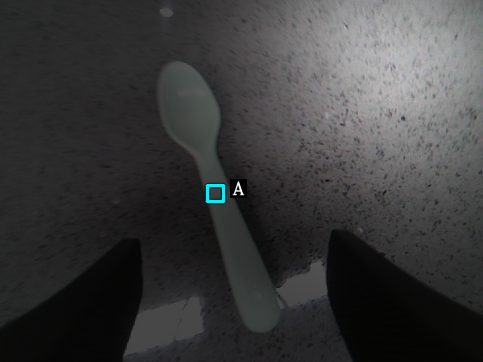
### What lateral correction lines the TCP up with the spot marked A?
0.009 m to the left

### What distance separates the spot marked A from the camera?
approximately 0.216 m

